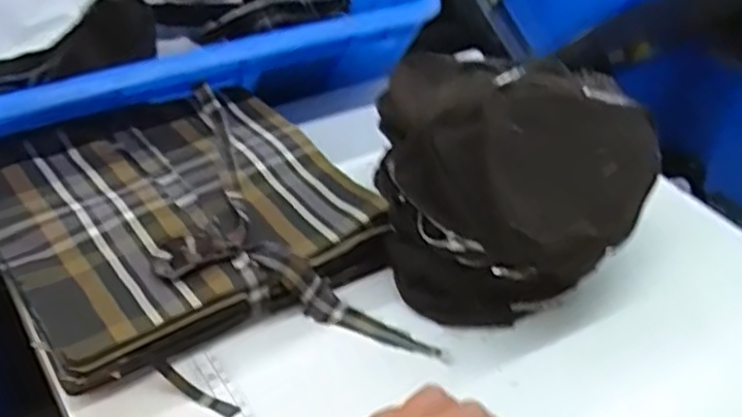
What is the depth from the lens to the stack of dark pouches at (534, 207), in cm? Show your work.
Edge pixels: (375, 172), (661, 170)
Real size across the view ≈ 20.6 cm
Size in pixels = √((661 − 375)² + (172 − 170)²) = 286 px
Focal length ≈ 710 px
Distance from the camera = focal length × real size / size in pixels = 710 × 20.6 / 286 = 51.1 cm
